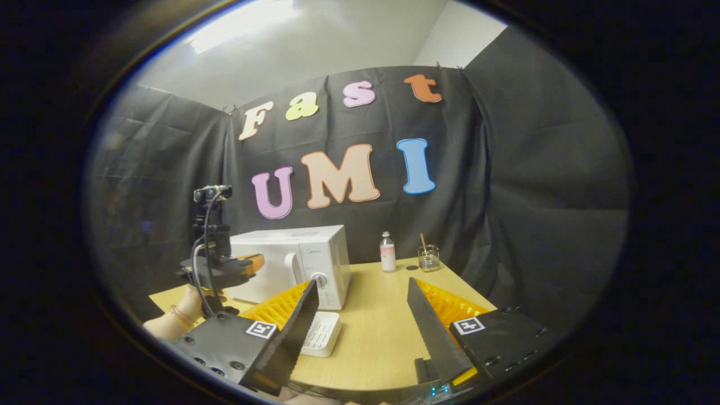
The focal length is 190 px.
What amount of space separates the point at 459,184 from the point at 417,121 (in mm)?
431

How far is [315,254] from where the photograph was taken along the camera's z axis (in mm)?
422

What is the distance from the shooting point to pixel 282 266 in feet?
1.393

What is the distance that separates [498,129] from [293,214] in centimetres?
117.7

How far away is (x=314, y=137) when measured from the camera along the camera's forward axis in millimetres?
892

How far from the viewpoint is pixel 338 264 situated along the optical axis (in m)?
0.502

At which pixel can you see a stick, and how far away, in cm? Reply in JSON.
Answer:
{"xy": [423, 241], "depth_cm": 76.7}

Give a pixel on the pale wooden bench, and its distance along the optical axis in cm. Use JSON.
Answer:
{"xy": [382, 331], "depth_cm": 32.4}

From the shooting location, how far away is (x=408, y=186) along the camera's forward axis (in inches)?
33.42

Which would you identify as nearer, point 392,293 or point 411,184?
point 392,293

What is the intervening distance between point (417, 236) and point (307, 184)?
625 mm

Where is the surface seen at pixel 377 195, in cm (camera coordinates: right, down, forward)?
(6.9, -6.2, 86.0)

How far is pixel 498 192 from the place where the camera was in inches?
28.45

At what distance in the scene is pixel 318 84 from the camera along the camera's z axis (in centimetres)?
90.7

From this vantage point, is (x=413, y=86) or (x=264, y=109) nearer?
(x=413, y=86)

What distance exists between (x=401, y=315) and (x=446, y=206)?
62.3cm

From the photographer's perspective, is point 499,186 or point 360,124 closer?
point 499,186

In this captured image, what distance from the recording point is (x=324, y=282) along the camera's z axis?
1.384 ft

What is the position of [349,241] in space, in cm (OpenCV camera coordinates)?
(-6.6, 19.3, 88.4)
